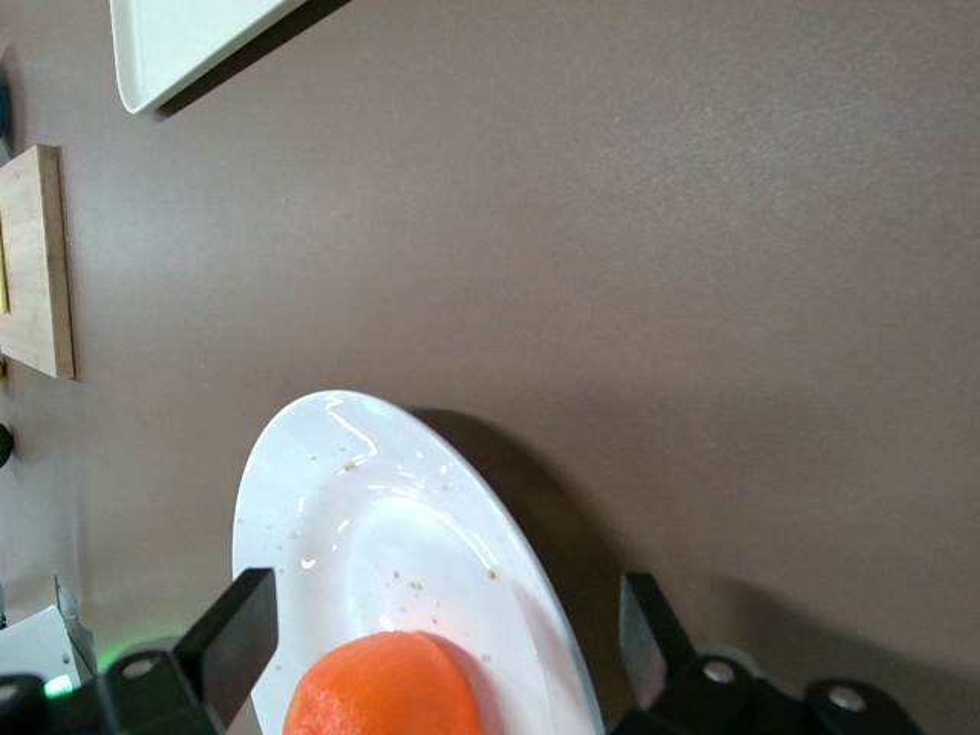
1. is the orange near (x=386, y=682) down or up from the plate near (x=383, y=535) in the photo? one word answer
down
2. Tell me: which way should the gripper move sideways to avoid the orange near (x=386, y=682), left or right?
right
3. Which way — left or right — should the gripper slide to avoid the plate near (x=383, y=535)?
right
4. gripper goes 200 mm forward, fingertips past the plate near (x=383, y=535)? Write 1 for yes and 0 for no.
1
